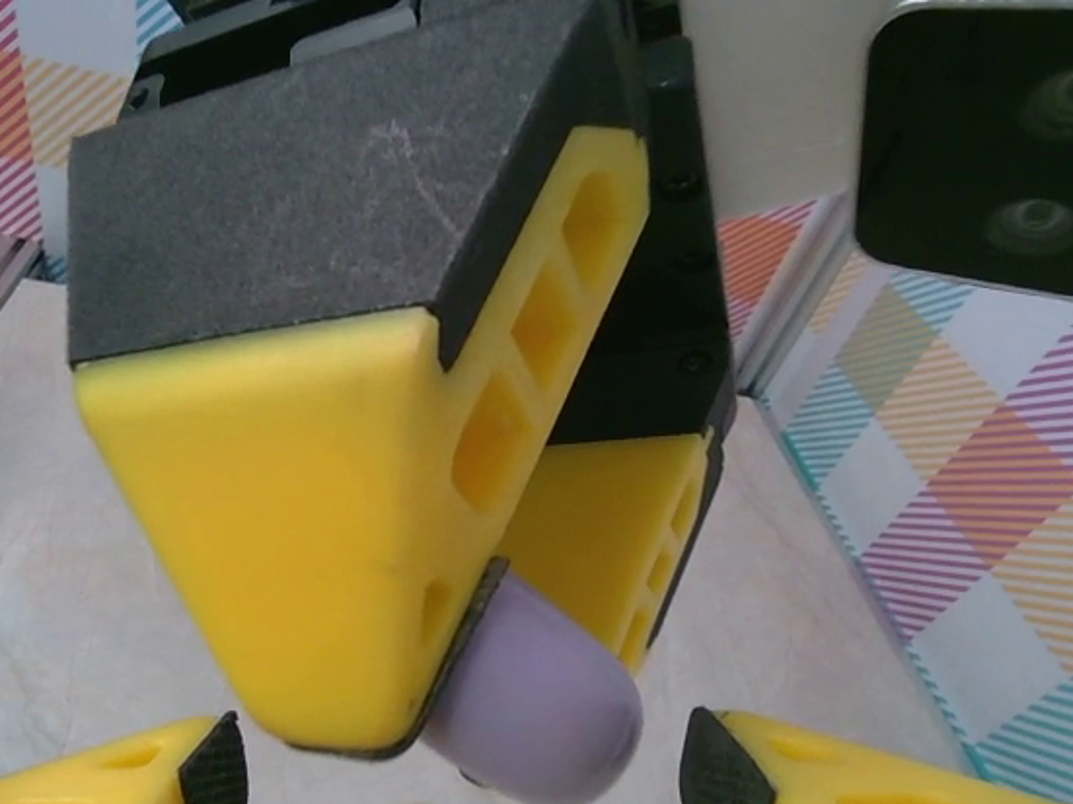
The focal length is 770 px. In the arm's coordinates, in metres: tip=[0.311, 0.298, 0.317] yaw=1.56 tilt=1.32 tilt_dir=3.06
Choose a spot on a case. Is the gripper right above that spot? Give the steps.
Case: pixel (544, 697)
Spot straight below the gripper: (464, 758)
Error right in the image ~ 0.002 m
Error up in the image ~ -0.003 m
Image right, in the arm's axes = (cos(yaw), sin(yaw)) = (cos(1.56), sin(1.56)) = (0.011, 1.000)
Image up, in the arm's axes = (-sin(yaw), cos(yaw)) = (-1.000, 0.011)
Move = error right * image right + error up * image up = 0.002 * (0.011, 1.000) + (-0.003) * (-1.000, 0.011) = (0.003, 0.002) m
Target = tip + move = (0.311, 0.298) + (0.003, 0.002) = (0.314, 0.300) m
Distance to move = sqrt(0.003**2 + 0.002**2) = 0.004 m
Lined up (within 0.02 m)? 0.004 < 0.02, so yes
